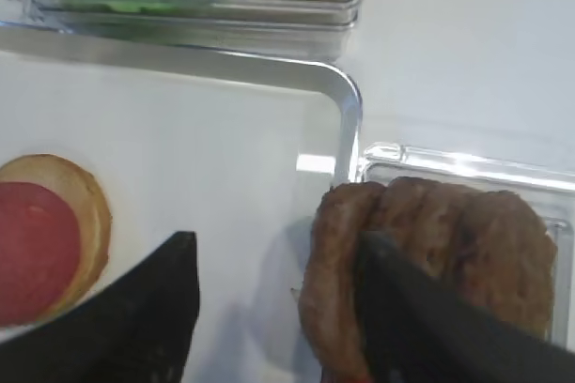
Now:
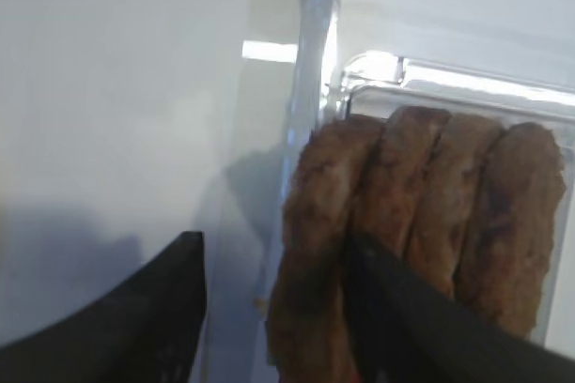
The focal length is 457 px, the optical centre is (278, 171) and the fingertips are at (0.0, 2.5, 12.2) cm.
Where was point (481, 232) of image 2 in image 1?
[456, 258]
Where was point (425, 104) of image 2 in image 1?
[421, 176]
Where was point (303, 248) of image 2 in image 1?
[322, 251]
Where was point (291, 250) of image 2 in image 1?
[314, 252]
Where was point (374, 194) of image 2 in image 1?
[373, 228]
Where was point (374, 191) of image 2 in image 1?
[373, 226]
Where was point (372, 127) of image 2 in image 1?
[376, 186]
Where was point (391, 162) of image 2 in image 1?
[385, 208]
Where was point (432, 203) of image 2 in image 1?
[416, 235]
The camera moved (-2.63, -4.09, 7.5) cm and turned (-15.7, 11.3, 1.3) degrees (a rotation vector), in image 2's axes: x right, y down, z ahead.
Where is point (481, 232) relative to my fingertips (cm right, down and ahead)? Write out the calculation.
Match in image 1: (456, 258)
Lens distortion: small
Without the rotation = (456, 258) rotated by (15.7, -11.3, -1.3) degrees = (357, 127)
Shift in x = 357 - 481 = -124 px
Pixels from centre = 357 - 278 = 79 px
Depth = (focal length * move right - pixels from centre * move ahead) / shift = (457 * (-2.63) - 79 * 7.5) / (-124) = (-1201.91 - 592.5) / (-124) = -1794.41 / (-124) = 14.5 cm
Right of the camera = (x - centre x) * depth / focal length = (481 - 278) * 14.5 / 457 = 6.4 cm
Down from the camera = (y - centre y) * depth / focal length = (232 - 171) * 14.5 / 457 = 1.9 cm
From the fingertips = (right, down, depth) - fingertips = (6.4, 1.9, 14.5) - (0.0, 2.5, 12.2) = (6.4, -0.6, 2.3) cm
Between the fingers? no
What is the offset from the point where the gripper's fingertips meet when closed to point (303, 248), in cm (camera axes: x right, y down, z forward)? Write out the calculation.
Match in image 1: (322, 251)
Lens distortion: small
Without the rotation = (322, 251) rotated by (15.7, -11.3, -1.3) degrees = (231, 124)
Shift in y = 124 - 248 = -124 px
Pixels from centre = 124 - 171 = -47 px
Depth = (focal length * move down - pixels from centre * move ahead) / shift = (457 * (-4.09) - (-47) * 7.5) / (-124) = (-1869.13 - (-352.5)) / (-124) = -1516.63 / (-124) = 12.2 cm
Right of the camera = (x - centre x) * depth / focal length = (303 - 278) * 12.2 / 457 = 0.7 cm
Down from the camera = (y - centre y) * depth / focal length = (248 - 171) * 12.2 / 457 = 2.1 cm
From the fingertips = (right, down, depth) - fingertips = (0.7, 2.1, 12.2) - (0.0, 2.5, 12.2) = (0.7, -0.4, 0.0) cm
Between the fingers? yes
